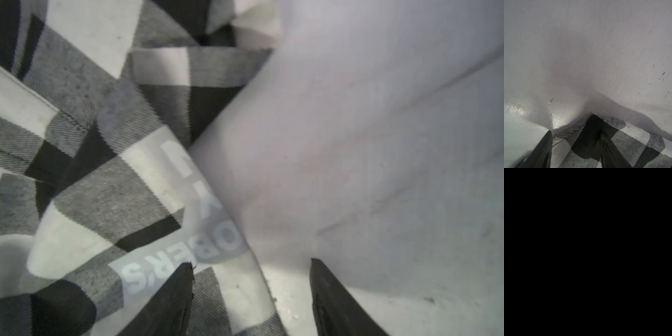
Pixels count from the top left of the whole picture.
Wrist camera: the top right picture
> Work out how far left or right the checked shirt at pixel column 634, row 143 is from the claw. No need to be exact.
About 0.07 meters right.
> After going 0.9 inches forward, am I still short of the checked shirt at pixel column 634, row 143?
no
